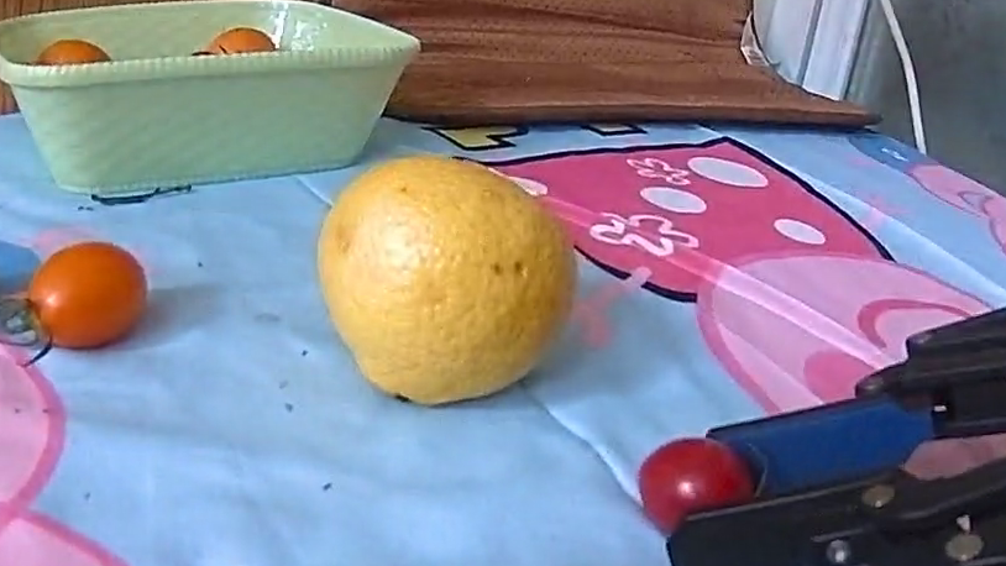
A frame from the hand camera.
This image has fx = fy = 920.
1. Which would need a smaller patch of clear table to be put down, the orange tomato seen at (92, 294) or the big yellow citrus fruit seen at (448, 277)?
the orange tomato
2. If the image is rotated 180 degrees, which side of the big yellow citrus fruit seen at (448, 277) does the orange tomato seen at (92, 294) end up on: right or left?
right
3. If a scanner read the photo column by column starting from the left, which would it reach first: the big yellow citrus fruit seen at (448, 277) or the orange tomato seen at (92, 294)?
the orange tomato
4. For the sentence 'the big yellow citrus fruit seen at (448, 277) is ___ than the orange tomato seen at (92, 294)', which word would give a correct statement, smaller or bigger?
bigger
